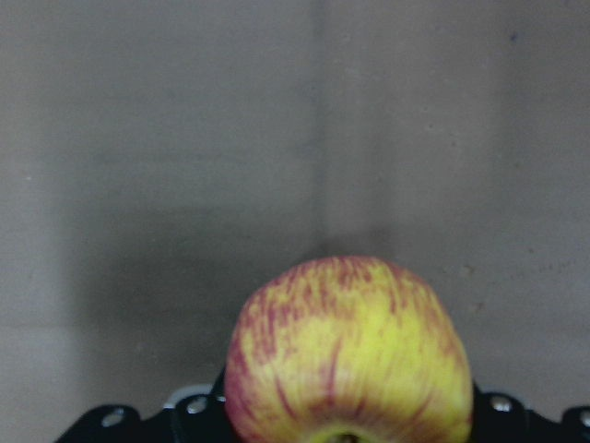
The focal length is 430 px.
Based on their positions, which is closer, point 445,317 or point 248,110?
point 445,317

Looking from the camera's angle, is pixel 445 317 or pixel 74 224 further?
pixel 74 224

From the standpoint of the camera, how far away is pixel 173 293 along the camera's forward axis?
0.486 ft

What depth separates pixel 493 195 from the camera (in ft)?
0.454

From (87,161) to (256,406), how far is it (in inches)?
3.87

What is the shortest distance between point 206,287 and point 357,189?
0.061 meters

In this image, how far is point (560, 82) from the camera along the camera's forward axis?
0.435 feet

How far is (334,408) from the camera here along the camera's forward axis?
0.097 meters

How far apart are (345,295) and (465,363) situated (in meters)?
0.037

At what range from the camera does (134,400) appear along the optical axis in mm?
154

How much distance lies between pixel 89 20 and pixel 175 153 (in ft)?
0.163

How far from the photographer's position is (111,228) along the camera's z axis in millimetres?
146

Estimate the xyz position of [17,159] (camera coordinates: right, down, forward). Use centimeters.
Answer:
(-9.6, -2.1, 14.4)

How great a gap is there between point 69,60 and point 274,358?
0.379 feet

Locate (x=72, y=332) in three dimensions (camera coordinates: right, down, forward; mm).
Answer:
(-81, 40, 152)

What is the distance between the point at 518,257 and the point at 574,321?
0.030 meters

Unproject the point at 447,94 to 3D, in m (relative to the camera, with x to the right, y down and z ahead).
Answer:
(0.047, -0.040, 0.135)

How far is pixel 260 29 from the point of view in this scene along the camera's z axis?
0.134m

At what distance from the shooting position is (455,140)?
0.448 feet

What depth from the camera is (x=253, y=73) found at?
136mm

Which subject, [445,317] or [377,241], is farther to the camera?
[377,241]
